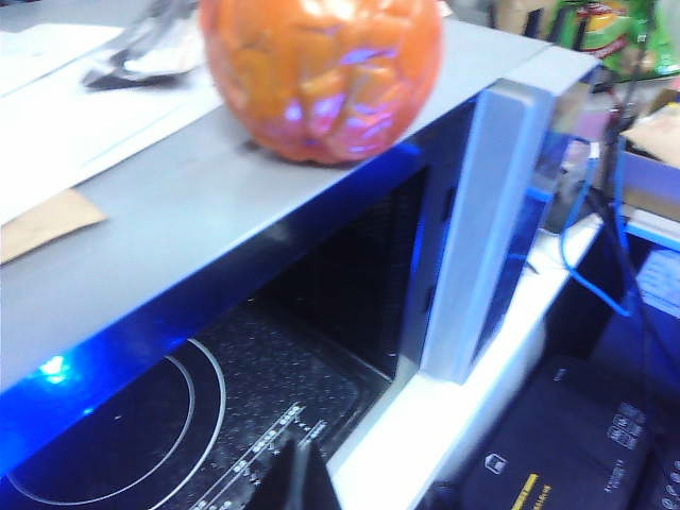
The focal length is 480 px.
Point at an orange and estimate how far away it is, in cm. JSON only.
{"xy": [321, 72], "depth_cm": 12.9}
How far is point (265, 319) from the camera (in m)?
0.397
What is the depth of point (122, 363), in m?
0.122
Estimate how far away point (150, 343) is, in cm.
12.7
